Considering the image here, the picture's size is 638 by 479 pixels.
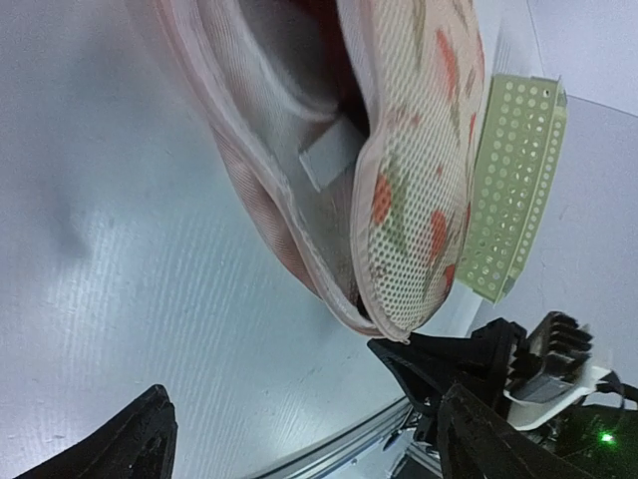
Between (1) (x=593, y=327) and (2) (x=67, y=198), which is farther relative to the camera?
(1) (x=593, y=327)

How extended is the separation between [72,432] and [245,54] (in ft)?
0.69

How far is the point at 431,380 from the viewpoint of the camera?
0.625 feet

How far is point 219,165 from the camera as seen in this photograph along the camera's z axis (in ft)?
0.49

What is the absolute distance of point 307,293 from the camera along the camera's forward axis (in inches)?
9.07

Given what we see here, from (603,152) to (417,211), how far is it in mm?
818

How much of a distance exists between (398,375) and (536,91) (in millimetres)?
333

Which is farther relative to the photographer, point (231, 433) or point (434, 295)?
point (231, 433)

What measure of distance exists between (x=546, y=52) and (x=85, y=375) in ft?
2.89

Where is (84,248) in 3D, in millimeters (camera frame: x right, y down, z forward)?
(-91, 6, 116)

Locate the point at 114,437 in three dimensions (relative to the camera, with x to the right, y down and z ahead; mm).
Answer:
(-46, 48, 61)

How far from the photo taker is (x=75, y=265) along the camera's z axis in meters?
0.12

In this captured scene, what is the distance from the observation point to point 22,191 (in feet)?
0.30

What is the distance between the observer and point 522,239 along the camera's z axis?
1.643 feet

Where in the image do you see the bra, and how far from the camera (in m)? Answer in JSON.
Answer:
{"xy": [324, 15], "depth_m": 0.149}

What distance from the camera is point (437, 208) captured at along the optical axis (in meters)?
0.17

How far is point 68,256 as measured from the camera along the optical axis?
0.368 ft

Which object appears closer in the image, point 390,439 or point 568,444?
point 568,444
